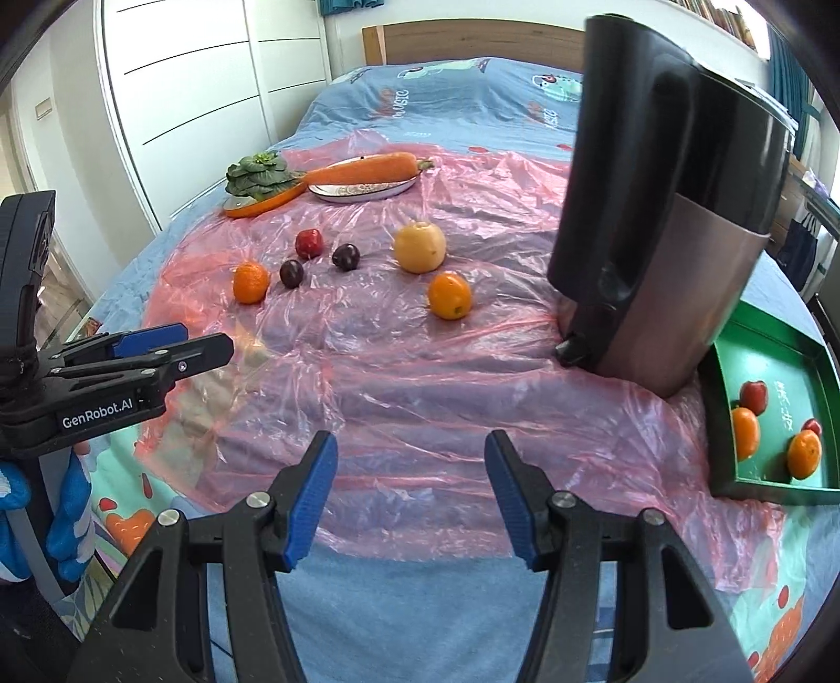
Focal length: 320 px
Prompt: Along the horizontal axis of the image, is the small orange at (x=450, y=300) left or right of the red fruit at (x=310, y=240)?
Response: Right

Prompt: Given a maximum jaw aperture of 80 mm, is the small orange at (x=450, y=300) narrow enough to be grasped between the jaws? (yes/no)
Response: Yes

